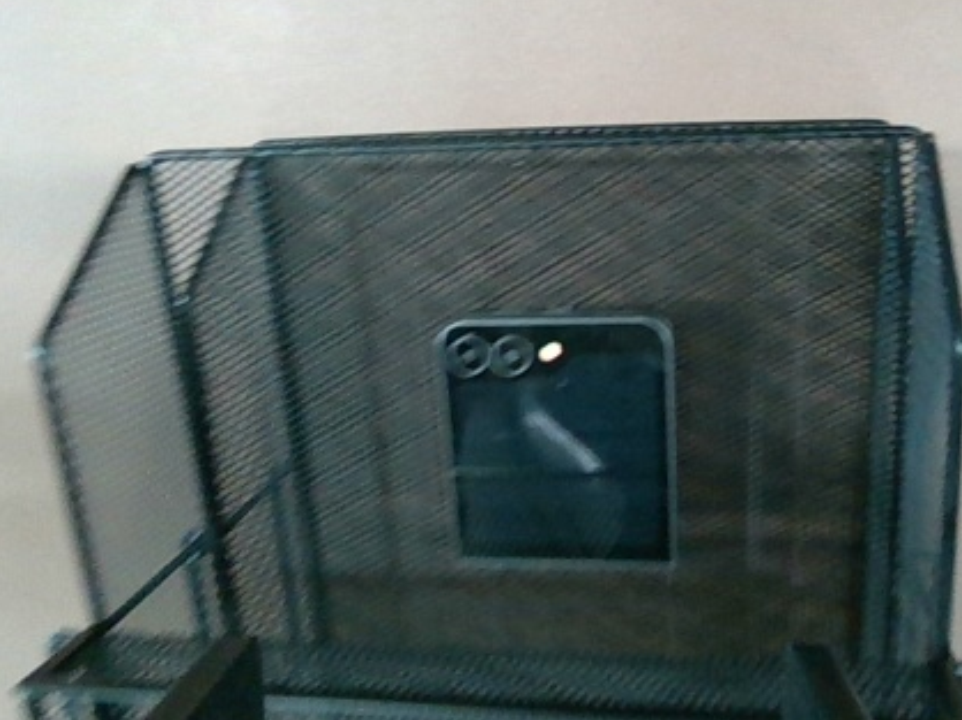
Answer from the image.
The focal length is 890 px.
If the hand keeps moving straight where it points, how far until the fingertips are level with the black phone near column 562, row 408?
about 11.2 cm
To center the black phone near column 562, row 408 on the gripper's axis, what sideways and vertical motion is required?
right by 0.3 cm; up by 2.7 cm
